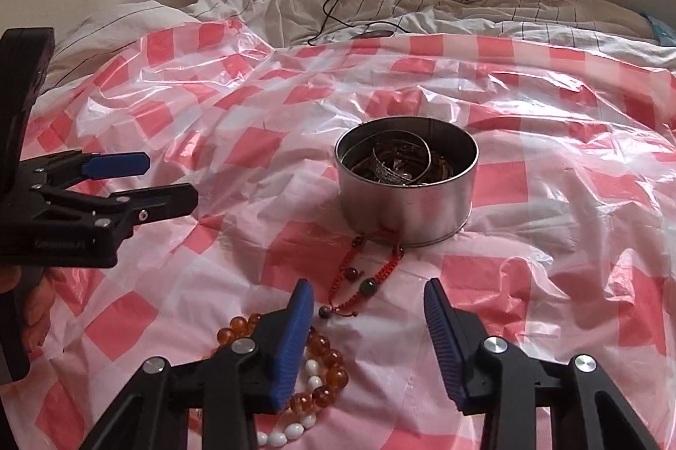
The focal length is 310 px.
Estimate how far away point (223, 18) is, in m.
0.496
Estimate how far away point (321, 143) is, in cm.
28.5
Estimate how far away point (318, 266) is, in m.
0.190
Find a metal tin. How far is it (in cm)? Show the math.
Pixel: (426, 213)
Edge pixels: (338, 181), (473, 181)
Span in pixels = 473 - 338 = 135 px
Physical span ≈ 8.7 cm
Distance = focal length · physical span / span in pixels = 310 · 8.7 / 135 = 20.0 cm
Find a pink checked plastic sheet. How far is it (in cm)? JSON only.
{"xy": [615, 236], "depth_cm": 15.3}
